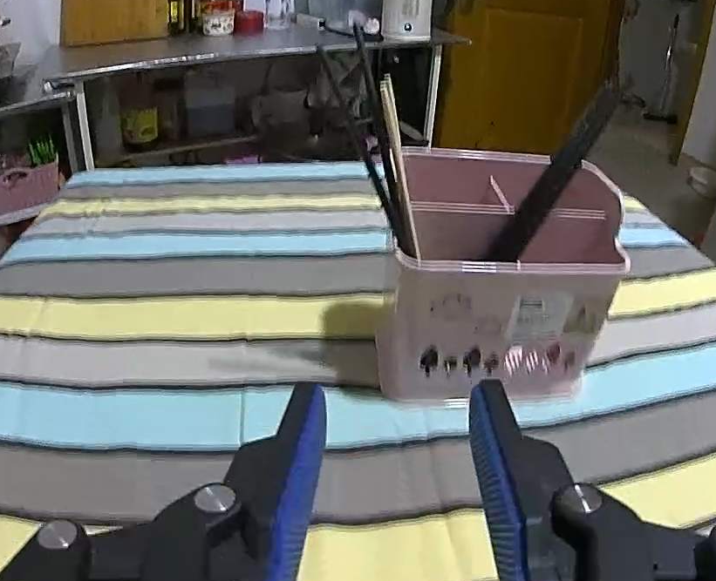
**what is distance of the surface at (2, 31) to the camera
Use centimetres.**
118.4 cm.

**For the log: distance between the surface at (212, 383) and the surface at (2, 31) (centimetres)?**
150.2 cm.

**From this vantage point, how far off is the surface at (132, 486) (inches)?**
11.1 in.

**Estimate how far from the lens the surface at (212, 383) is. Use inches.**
13.8 in.

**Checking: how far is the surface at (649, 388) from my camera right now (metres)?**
0.357 m.

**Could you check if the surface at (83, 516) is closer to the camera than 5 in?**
No.

